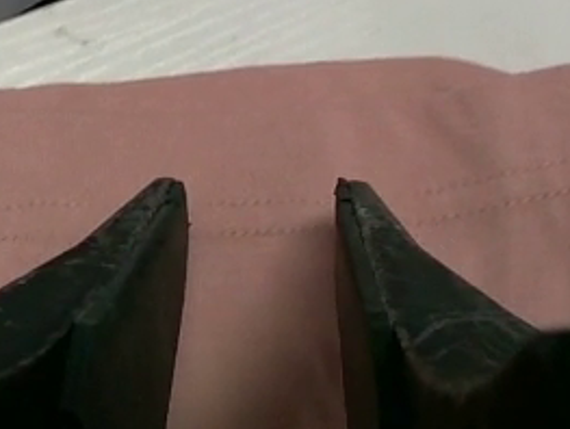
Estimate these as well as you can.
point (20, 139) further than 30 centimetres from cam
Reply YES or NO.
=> NO.
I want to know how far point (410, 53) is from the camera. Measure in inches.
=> 7.1 inches.
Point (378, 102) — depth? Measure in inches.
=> 6.9 inches.
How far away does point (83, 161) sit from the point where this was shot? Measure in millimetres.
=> 164 millimetres.
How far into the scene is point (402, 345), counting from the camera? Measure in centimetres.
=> 7.8 centimetres.
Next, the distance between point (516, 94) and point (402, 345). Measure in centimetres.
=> 11.6 centimetres.
